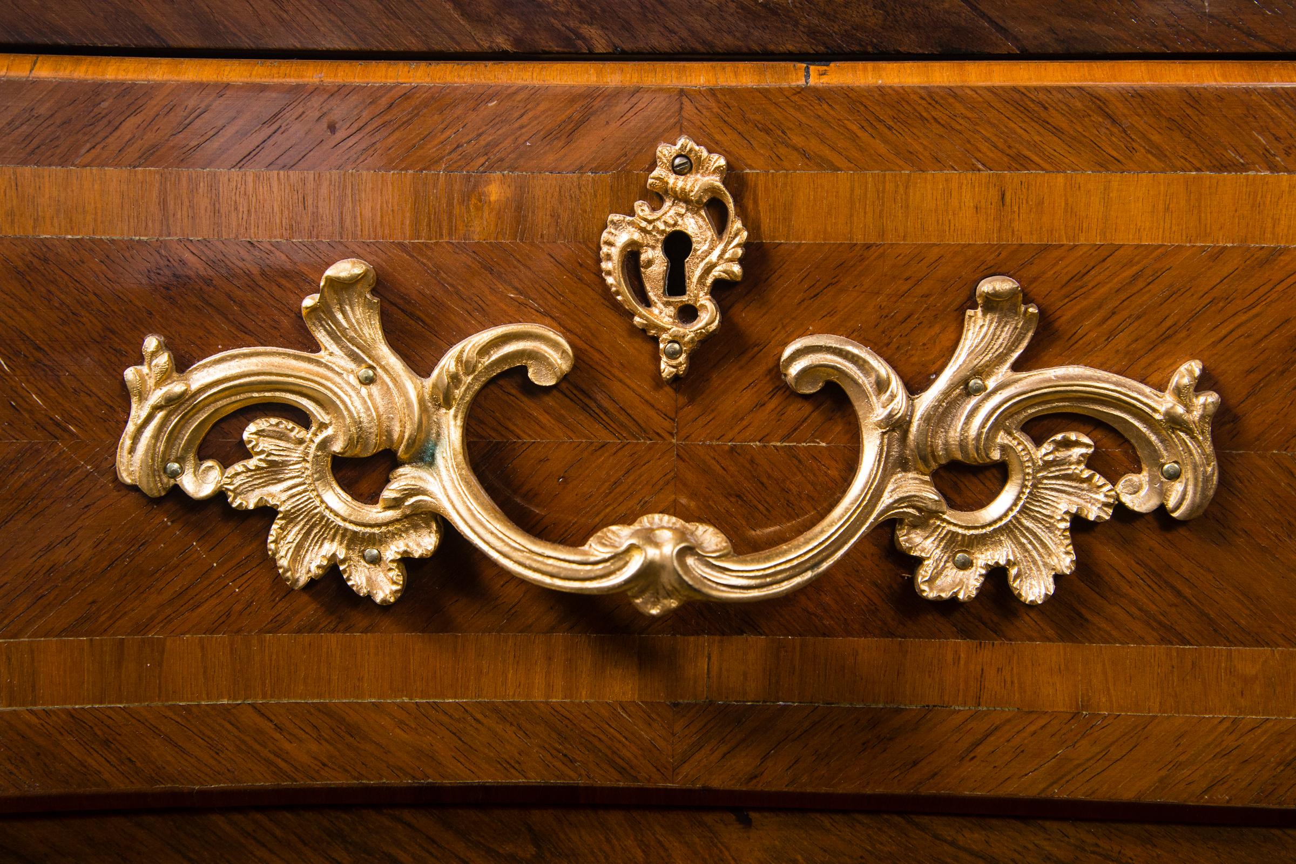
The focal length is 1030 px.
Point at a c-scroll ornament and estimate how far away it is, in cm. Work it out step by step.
Location: (661, 541)
Edges: (125, 449), (1213, 472)
Apparent span = √((1213 − 125)² + (472 − 449)²) = 1088 px
Real span ≈ 20.0 cm
Depth = focal length × real span ÷ apparent span = 1030 × 20.0 ÷ 1088 = 18.9 cm
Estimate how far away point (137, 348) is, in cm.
19.1
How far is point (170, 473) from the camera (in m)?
0.19
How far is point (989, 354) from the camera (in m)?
0.19
